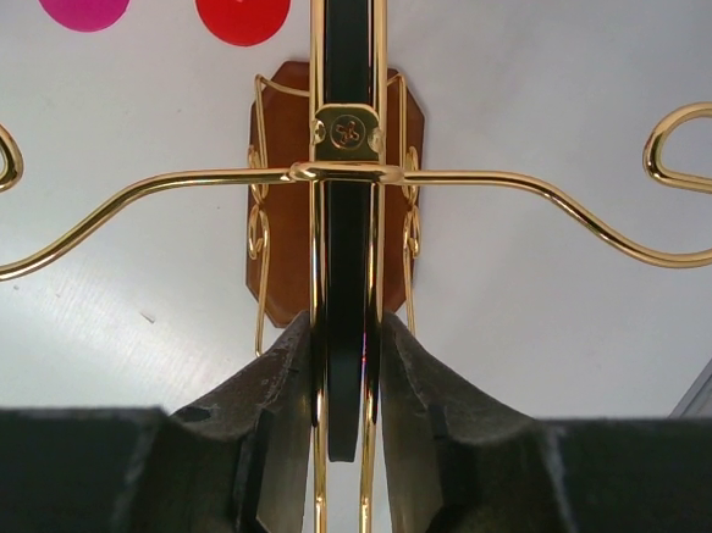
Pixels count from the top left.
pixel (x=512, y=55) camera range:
39.3 cm
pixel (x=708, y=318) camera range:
43.2 cm
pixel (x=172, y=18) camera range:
37.7 cm
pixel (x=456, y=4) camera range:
38.6 cm
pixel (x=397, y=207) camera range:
38.9 cm
